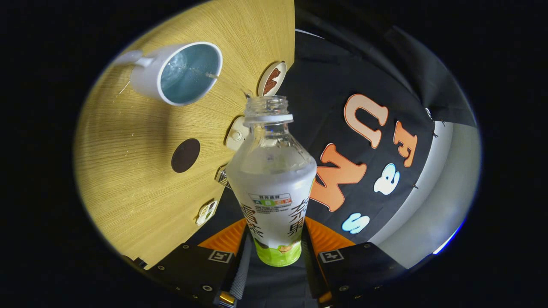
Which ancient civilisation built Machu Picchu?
Machu Picchu was built by the Inca in the 15th century.
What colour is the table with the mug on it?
It is a light yellowish wood colour.
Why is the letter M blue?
It isn't blue; the M is orange.
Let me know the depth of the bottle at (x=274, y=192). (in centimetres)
7.4
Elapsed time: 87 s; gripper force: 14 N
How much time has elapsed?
87 seconds.
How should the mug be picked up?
Grip it by the handle or around the body and keep it upright in case there's liquid inside.
